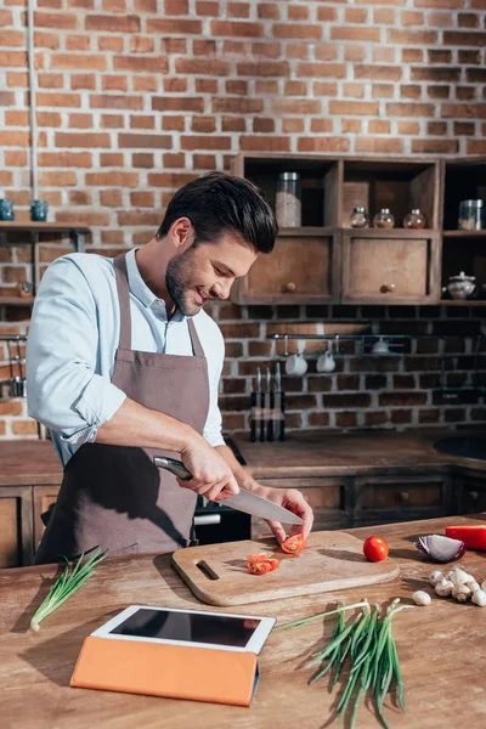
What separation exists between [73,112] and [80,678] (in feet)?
9.17

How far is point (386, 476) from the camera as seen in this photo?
112 inches

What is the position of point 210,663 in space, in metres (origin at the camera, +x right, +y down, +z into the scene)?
(-0.05, 0.46, 1.04)

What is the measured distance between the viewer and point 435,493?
115 inches

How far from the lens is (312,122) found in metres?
3.39

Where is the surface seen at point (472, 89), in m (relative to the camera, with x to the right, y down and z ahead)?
(1.18, -1.42, 3.51)

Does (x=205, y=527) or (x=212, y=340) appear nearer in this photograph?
(x=212, y=340)

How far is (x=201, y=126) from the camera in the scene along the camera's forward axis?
3.31 metres

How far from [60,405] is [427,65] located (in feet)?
9.33

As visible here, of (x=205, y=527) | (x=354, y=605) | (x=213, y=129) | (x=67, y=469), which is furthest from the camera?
(x=213, y=129)

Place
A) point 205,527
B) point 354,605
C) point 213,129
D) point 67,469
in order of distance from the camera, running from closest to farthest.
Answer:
1. point 354,605
2. point 67,469
3. point 205,527
4. point 213,129

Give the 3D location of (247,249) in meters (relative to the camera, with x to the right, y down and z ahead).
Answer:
(0.01, -0.31, 1.84)

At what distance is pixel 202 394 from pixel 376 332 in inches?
66.8

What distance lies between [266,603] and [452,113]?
2.97m

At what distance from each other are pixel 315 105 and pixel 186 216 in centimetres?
185

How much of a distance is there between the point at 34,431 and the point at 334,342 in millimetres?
1561

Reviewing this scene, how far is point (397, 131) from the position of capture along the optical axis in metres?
3.46

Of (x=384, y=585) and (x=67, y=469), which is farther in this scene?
(x=67, y=469)

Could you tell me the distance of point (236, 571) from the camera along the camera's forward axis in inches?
57.3

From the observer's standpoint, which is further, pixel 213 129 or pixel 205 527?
pixel 213 129

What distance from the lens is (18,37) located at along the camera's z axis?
3141 mm

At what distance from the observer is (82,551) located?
6.02 ft

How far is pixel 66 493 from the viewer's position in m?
1.90
